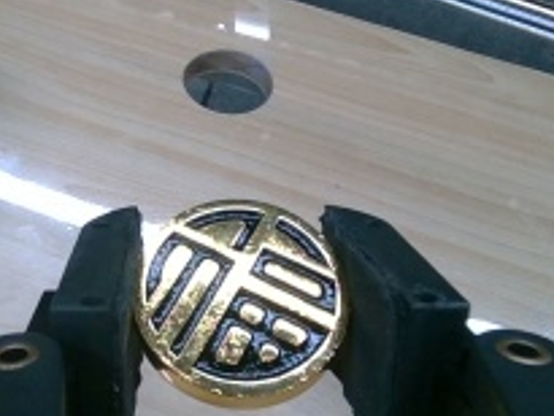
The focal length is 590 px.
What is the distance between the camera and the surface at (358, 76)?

13.7 inches

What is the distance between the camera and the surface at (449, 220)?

11.8 inches

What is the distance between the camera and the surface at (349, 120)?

12.9 inches

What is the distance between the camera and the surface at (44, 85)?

11.9 inches

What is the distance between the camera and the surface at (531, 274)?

11.5 inches

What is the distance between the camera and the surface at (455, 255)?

11.4 inches

